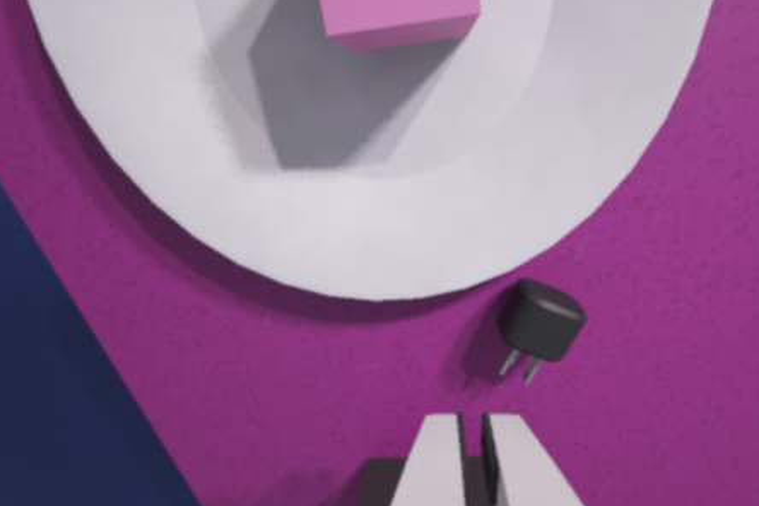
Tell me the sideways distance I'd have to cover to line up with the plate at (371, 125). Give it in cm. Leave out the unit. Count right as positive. -3.4
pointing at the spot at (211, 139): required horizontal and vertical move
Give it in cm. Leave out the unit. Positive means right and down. (-9.6, -6.4)
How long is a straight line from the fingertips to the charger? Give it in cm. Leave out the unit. 7.9
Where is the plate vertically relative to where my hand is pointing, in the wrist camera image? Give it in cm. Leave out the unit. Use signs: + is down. -6.9
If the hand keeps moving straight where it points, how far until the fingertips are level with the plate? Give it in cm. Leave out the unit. 9.4
